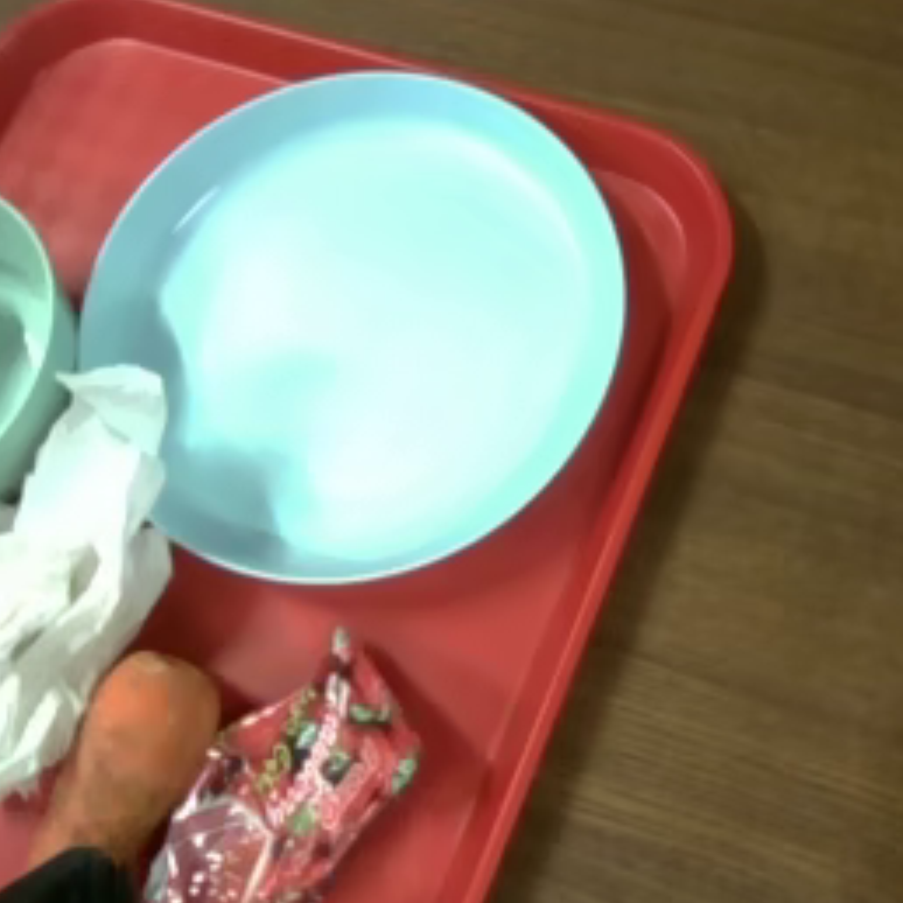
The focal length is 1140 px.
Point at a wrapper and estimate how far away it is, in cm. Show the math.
Pixel: (316, 757)
Edges: (188, 799), (317, 896)
Apparent size = √((317 − 188)² + (896 − 799)²) = 161 px
True size ≈ 4.7 cm
Distance from the camera = focal length × true size / apparent size = 1140 × 4.7 / 161 = 33.3 cm
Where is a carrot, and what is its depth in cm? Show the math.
Pixel: (152, 719)
Edges: (74, 749), (183, 797)
Apparent size = √((183 − 74)² + (797 − 749)²) = 119 px
True size ≈ 3.4 cm
Distance from the camera = focal length × true size / apparent size = 1140 × 3.4 / 119 = 32.6 cm
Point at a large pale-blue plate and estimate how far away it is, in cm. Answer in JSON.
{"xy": [362, 288], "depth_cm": 39.6}
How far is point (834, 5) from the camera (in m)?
0.42
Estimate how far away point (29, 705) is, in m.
0.33
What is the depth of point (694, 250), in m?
0.39
